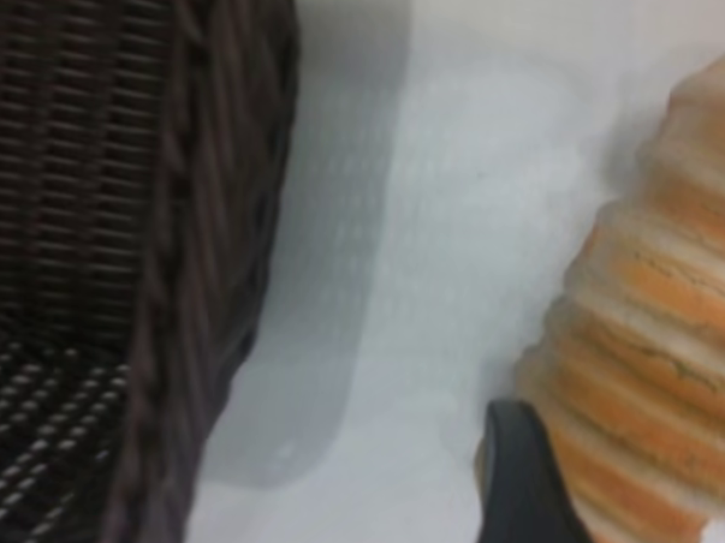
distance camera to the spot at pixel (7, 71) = 0.262 metres.
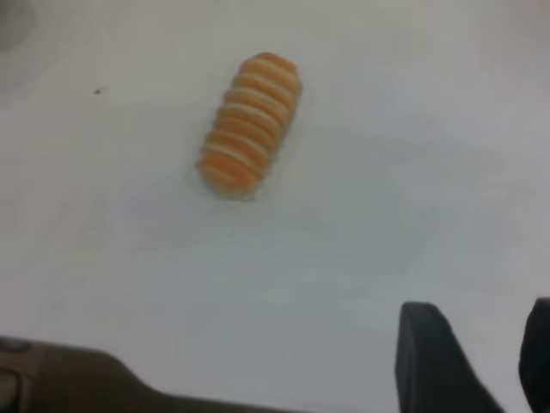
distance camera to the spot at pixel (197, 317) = 0.419 metres.
